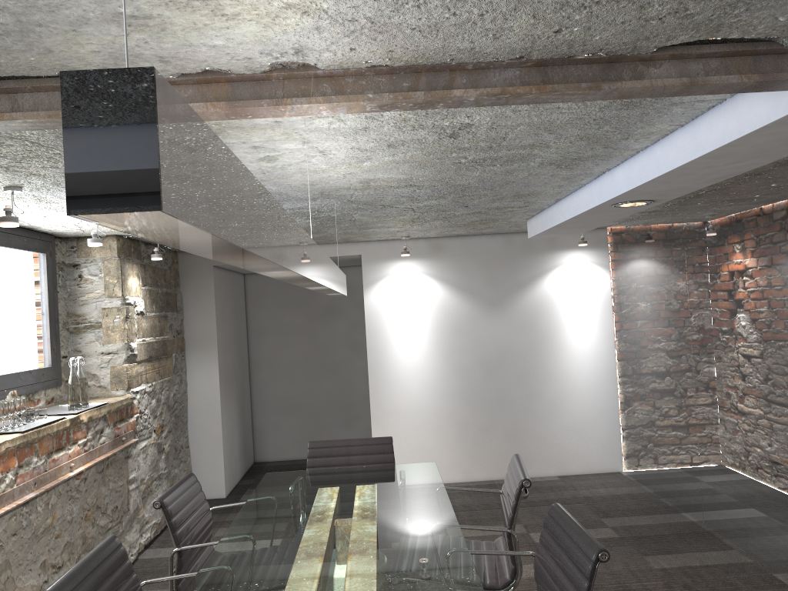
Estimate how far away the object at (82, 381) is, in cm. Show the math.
Edge pixels: (79, 356), (85, 407)
Physical size ≈ 30.1 cm
Apparent size = √((85 − 79)² + (407 − 356)²) = 51 px
Focal length ≈ 680 px
Distance = focal length × physical size ÷ apparent size = 680 × 30.1 ÷ 51 = 401.3 cm
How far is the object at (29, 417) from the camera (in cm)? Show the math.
Edge pixels: (13, 427), (46, 416)
Physical size ≈ 17.7 cm
Apparent size = √((46 − 13)² + (427 − 416)²) = 35 px
Distance = focal length × physical size ÷ apparent size = 680 × 17.7 ÷ 35 = 343.9 cm
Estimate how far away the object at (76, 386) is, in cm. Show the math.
Edge pixels: (74, 357), (74, 410)
Physical size ≈ 30.4 cm
Apparent size = 410 − 357 = 53 px
Distance = focal length × physical size ÷ apparent size = 680 × 30.4 ÷ 53 = 390.0 cm
